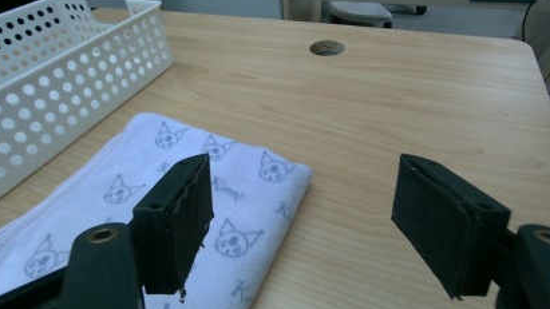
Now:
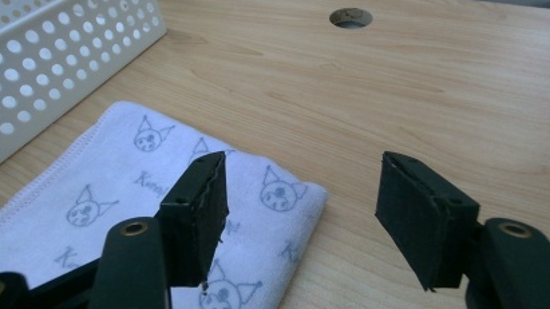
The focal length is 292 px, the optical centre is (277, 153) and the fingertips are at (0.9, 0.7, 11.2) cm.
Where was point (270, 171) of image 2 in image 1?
[266, 155]
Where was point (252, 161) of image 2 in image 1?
[251, 149]
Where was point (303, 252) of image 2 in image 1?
[294, 213]
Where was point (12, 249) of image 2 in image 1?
[63, 221]
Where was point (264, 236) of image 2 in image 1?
[263, 200]
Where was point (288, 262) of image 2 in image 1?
[283, 218]
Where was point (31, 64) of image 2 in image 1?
[56, 95]
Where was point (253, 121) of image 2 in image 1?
[250, 127]
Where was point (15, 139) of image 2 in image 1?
[52, 148]
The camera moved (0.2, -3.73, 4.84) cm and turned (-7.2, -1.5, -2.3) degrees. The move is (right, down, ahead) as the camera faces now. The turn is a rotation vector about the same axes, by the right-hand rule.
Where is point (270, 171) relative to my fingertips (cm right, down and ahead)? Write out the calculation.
Same point in image 1: (266, 155)
Lens distortion: small
With the camera's turn undone = (266, 155) rotated by (7.2, 1.5, 2.3) degrees = (274, 118)
Disparity in y = 118 - 171 = -53 px
Pixels from centre = 118 - 153 = -35 px
Depth = (focal length * move down - pixels from centre * move ahead) / disparity = (292 * (-3.73) - (-35) * 4.84) / (-53) = (-1089.16 - (-169.4)) / (-53) = -919.76 / (-53) = 17.4 cm
Right of the camera = (x - centre x) * depth / focal length = (270 - 277) * 17.4 / 292 = -0.4 cm
Down from the camera = (y - centre y) * depth / focal length = (171 - 153) * 17.4 / 292 = 1.1 cm
Offset = (right, down, depth) - fingertips = (-0.4, 1.1, 17.4) - (0.9, 0.7, 11.2) = (-1.3, 0.4, 6.2) cm
Between the fingers? no
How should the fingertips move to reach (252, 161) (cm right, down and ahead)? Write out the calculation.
Same point in image 1: (251, 149)
Lens distortion: small
With the camera's turn undone = (251, 149) rotated by (7.2, 1.5, 2.3) degrees = (259, 111)
Disparity in y = 111 - 161 = -50 px
Pixels from centre = 111 - 153 = -42 px
Depth = (focal length * move down - pixels from centre * move ahead) / disparity = (292 * (-3.73) - (-42) * 4.84) / (-50) = (-1089.16 - (-203.28)) / (-50) = -885.88 / (-50) = 17.7 cm
Right of the camera = (x - centre x) * depth / focal length = (252 - 277) * 17.7 / 292 = -1.5 cm
Down from the camera = (y - centre y) * depth / focal length = (161 - 153) * 17.7 / 292 = 0.5 cm
Offset = (right, down, depth) - fingertips = (-1.5, 0.5, 17.7) - (0.9, 0.7, 11.2) = (-2.4, -0.2, 6.5) cm
Between the fingers? no
